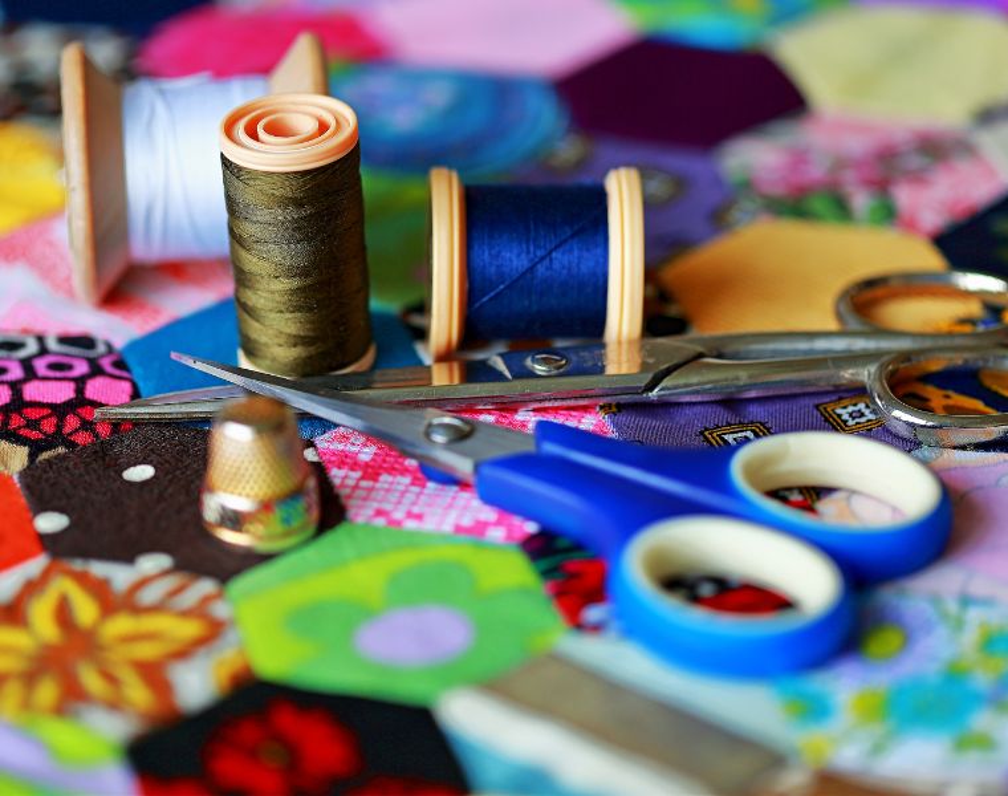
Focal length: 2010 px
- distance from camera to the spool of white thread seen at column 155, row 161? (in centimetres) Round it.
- 38 centimetres.
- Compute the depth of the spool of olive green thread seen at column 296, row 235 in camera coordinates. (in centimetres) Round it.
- 34 centimetres.
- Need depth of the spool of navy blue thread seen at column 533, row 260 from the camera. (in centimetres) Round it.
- 36 centimetres.
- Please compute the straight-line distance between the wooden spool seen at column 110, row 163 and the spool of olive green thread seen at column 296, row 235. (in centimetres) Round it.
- 6 centimetres.
